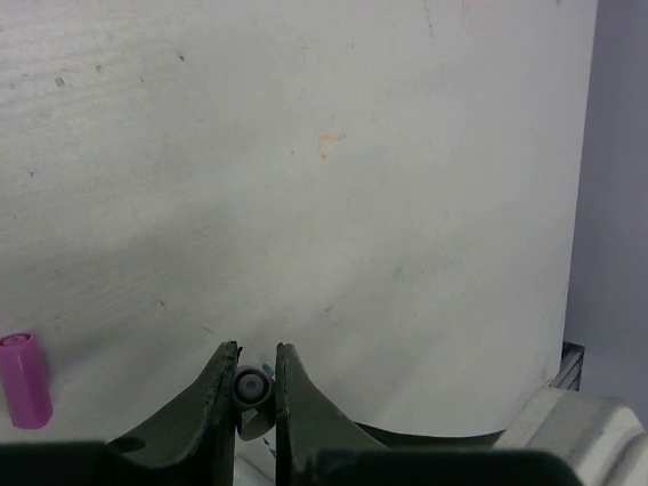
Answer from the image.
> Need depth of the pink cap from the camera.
About 14.0 cm.
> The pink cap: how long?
About 3.3 cm.
